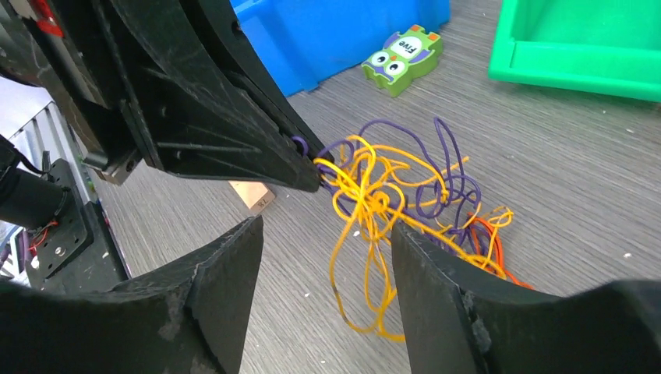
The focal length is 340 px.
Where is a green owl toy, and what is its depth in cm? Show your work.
Location: (407, 58)
Opposite edges: (377, 85), (432, 33)
Size in the image = √((432 - 377)² + (85 - 33)²) = 76 px
Physical size ≈ 7.1 cm
Depth = focal length × physical size / size in the image = 340 × 7.1 / 76 = 31.8 cm
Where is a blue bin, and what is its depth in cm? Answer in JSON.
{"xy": [312, 37], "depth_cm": 32.3}
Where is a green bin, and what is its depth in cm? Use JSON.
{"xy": [540, 54], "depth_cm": 23.8}
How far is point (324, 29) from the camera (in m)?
0.320
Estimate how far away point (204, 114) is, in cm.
14.9
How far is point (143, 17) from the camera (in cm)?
10.4
